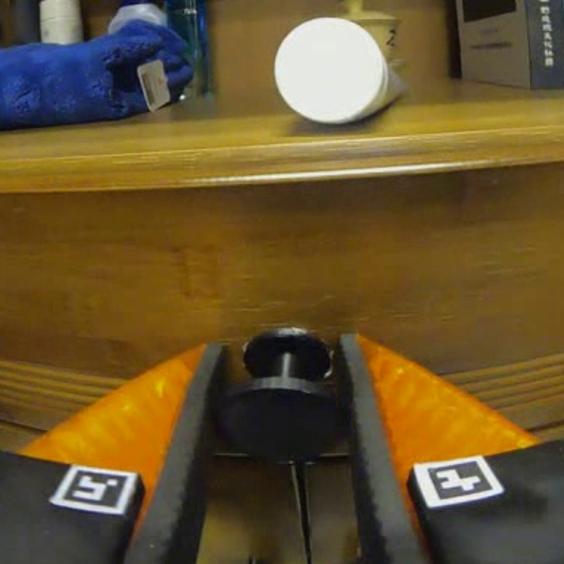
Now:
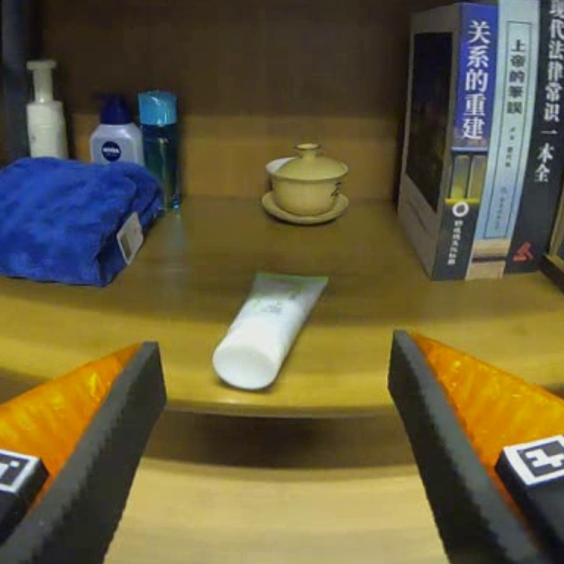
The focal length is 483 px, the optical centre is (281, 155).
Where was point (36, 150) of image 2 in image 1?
[47, 40]
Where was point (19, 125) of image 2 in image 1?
[32, 24]
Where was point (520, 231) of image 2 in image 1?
out of view
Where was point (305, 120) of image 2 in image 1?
out of view
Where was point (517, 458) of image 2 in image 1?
on the gripper
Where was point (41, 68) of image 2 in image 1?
out of view
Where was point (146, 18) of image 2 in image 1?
out of view
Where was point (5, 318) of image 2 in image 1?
out of view
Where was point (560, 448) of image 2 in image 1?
on the gripper
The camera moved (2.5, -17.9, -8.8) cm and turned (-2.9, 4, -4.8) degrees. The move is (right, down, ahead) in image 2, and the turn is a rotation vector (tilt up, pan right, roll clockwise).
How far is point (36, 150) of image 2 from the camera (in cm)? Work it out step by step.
Match in image 1: (47, 40)
Lens distortion: too large to triangulate
Depth ~ 55.0 cm
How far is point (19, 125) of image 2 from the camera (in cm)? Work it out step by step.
Match in image 1: (32, 24)
Lens distortion: too large to triangulate
Depth ~ 54.2 cm
